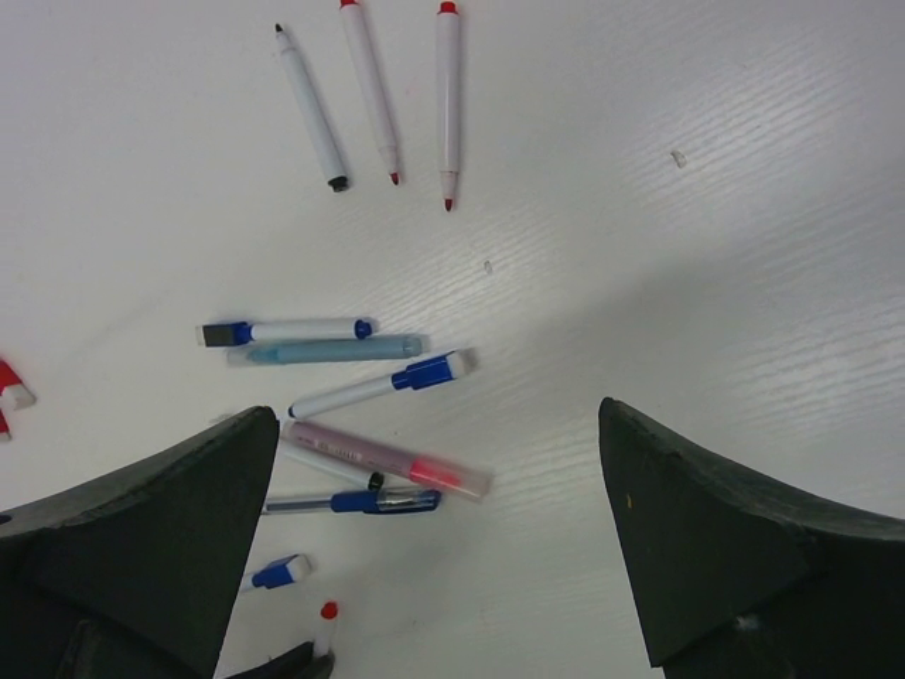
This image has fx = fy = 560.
Centering the tool tip on the blue-capped pen at (410, 501) calls for a sideways translation of 0.7 in to the left.
The straight-line distance between the gripper tips and the blue cap at (426, 374) is 4.7 in.
The red-ended pen at (450, 67) sits 6.8 in from the gripper's fingertips.
The forward offset of the blue-capped pen at (410, 501) from the gripper's fingertips along the gripper's pointing direction is 1.6 in.
